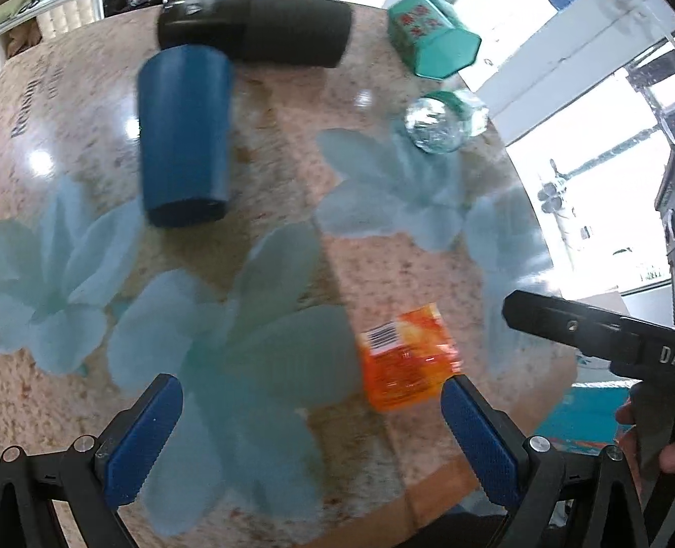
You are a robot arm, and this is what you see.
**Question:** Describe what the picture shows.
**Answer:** Two gripper jaws with blue pads are held above a speckled table printed with pale blue flowers, on which sit an orange packet, a blue cylinder, a black cylinder, a green container and a clear shiny object.

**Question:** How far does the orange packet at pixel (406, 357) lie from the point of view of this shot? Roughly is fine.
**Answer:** It's roughly 17 centimetres from the lens.

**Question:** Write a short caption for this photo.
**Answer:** A gripper reaches over a flower-patterned table towards a shiny orange packet.

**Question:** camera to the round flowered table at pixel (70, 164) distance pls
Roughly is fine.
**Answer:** It's about 17 centimetres away.

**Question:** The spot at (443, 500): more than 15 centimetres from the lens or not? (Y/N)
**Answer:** Y

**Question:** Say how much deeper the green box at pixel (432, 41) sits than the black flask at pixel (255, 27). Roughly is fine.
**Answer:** Estimated 8 centimetres.

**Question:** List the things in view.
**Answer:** Orange packet, blue cylinder, black cylinder, green container, clear shiny object, flowered table, gripper jaws

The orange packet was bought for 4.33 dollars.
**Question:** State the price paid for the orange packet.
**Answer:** 4.33 dollars

